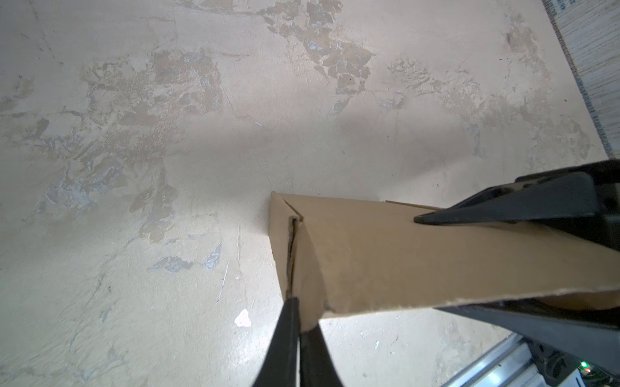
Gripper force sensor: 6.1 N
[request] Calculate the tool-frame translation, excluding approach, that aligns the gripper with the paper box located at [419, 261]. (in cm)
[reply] 5.3 to the right; 2.0 up
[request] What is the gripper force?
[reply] 6.1 N
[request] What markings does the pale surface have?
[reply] It has irregular greyish patches that look worn or peeled.
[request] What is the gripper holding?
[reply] It is holding a folded brown piece that looks like cardboard.
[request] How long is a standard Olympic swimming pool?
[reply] 50 metres
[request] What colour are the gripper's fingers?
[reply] Black
